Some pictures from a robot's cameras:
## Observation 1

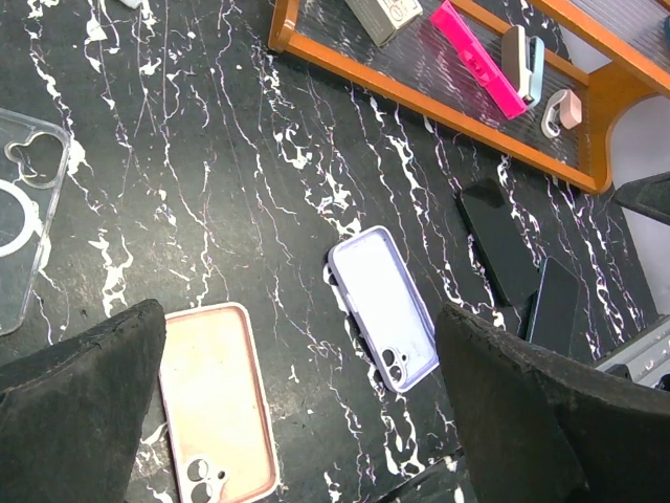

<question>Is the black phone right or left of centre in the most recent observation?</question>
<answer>right</answer>
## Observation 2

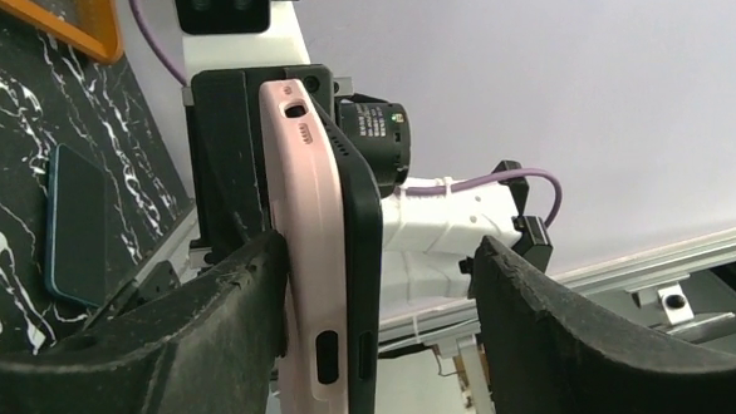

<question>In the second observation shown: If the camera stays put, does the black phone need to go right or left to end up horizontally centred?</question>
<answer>right</answer>
